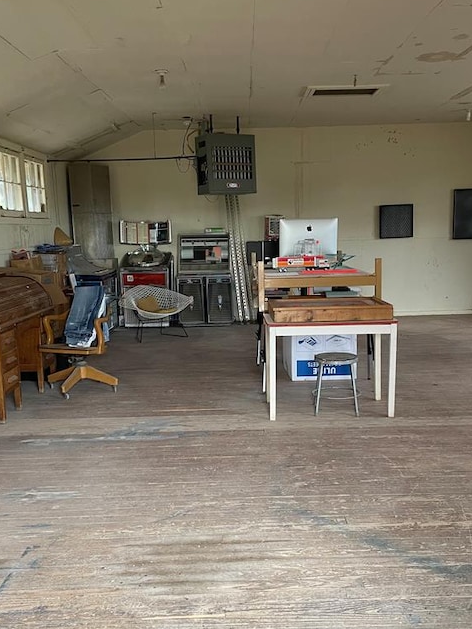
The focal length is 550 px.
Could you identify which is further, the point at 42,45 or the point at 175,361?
the point at 175,361

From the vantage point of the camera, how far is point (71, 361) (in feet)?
18.1

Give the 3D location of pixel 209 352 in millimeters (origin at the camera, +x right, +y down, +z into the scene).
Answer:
(-298, 432, 6286)

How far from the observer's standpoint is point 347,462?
330cm

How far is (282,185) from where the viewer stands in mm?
8299

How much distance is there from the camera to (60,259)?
6694 mm

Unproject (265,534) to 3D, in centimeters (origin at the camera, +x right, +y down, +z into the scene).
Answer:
(14, 102, 255)

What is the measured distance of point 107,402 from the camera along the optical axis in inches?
182

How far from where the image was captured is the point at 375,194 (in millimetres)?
8285

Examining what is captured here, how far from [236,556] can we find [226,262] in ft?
19.7

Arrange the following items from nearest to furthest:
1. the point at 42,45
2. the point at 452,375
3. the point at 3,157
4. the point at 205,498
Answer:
1. the point at 205,498
2. the point at 42,45
3. the point at 452,375
4. the point at 3,157

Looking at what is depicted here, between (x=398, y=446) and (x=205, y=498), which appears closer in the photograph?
(x=205, y=498)

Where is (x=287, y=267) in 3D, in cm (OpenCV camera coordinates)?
(45, -41, 485)

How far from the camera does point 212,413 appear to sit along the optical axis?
4235 millimetres

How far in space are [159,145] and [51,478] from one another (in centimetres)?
610

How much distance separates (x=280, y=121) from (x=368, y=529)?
639 centimetres

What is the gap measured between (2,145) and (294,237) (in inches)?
133

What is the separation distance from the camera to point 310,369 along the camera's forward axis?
16.6 ft

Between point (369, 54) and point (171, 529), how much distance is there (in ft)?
13.9

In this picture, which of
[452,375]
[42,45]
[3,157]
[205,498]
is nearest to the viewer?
[205,498]

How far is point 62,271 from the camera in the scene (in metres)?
6.68

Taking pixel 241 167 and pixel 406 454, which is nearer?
pixel 406 454

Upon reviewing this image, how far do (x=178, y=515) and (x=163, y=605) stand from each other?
66 cm
